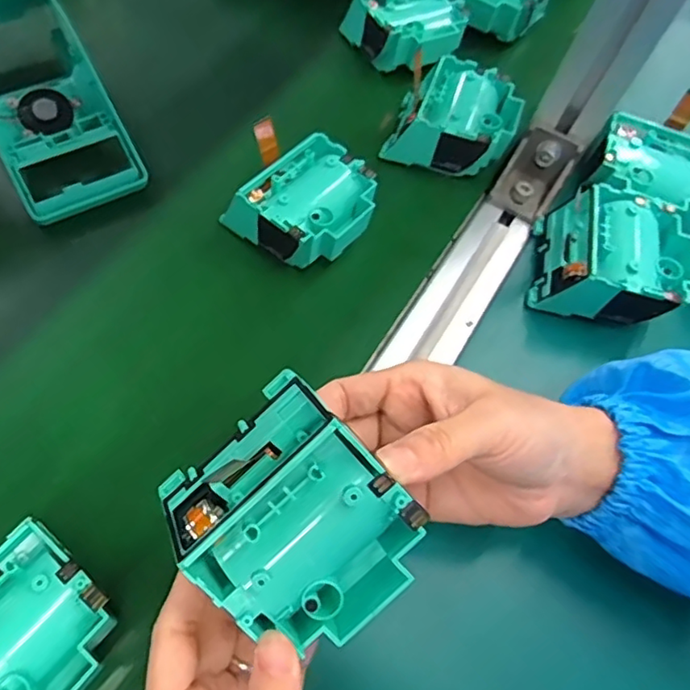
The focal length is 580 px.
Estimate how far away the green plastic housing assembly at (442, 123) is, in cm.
40.7
